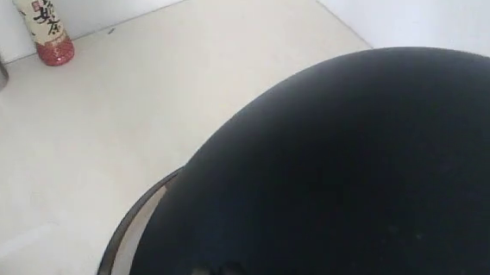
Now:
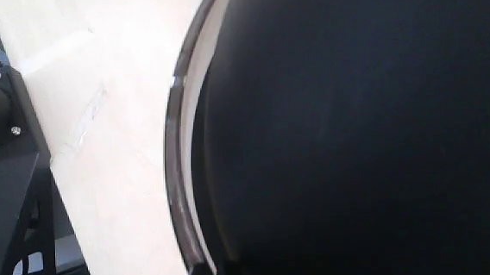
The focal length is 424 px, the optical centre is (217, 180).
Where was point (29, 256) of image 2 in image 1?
out of view
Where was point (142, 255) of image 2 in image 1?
out of view
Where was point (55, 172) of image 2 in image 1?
out of view
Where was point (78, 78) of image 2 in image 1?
[39, 264]
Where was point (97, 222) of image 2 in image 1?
out of view
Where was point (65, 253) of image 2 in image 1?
out of view
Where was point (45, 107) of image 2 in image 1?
out of view
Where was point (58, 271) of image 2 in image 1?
out of view
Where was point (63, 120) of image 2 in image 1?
out of view
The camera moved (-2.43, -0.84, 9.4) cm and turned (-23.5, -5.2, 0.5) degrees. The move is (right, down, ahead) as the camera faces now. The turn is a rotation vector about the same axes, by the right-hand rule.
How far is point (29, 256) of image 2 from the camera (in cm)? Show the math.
In image 1: out of view, so can't triangulate
Depth by eye ≈ 58.5 cm
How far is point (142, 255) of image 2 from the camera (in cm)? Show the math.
In image 1: out of view, so can't triangulate
Depth by eye ≈ 43.3 cm
